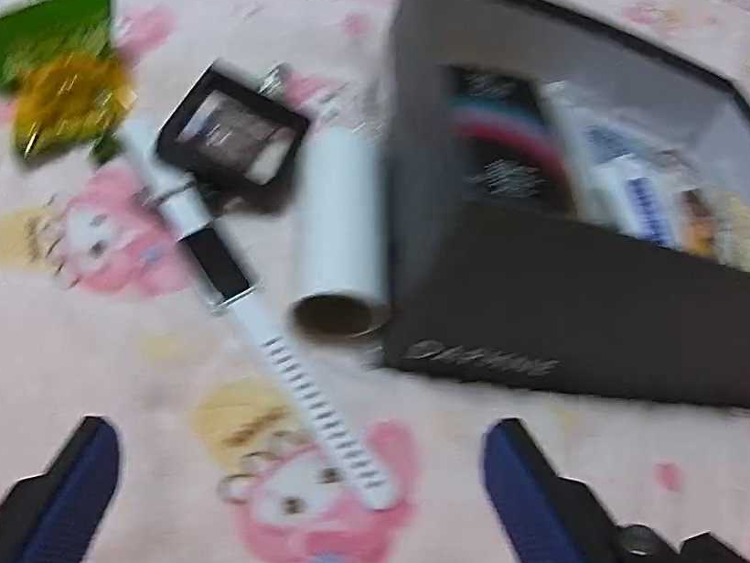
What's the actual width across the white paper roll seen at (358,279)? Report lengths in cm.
About 3.9 cm, judging by the image.

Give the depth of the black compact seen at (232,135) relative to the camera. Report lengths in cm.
About 29.1 cm.

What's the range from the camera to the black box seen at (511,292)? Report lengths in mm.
About 206 mm from the camera.

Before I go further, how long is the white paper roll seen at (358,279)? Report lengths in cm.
About 10.5 cm, I think.

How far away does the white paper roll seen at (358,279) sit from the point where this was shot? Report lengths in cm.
Somewhere near 23.3 cm.

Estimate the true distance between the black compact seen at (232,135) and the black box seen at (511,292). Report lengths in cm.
16.6 cm

